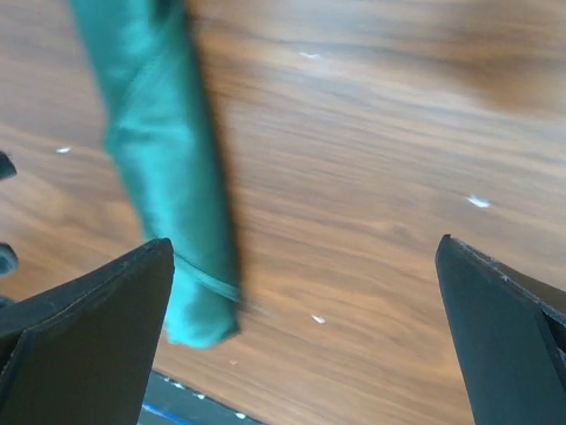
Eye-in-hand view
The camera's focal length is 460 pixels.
lateral correction for the green cloth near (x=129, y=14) - 8.3 centimeters left.
remaining end effector advance to the green cloth - 12.0 centimeters.
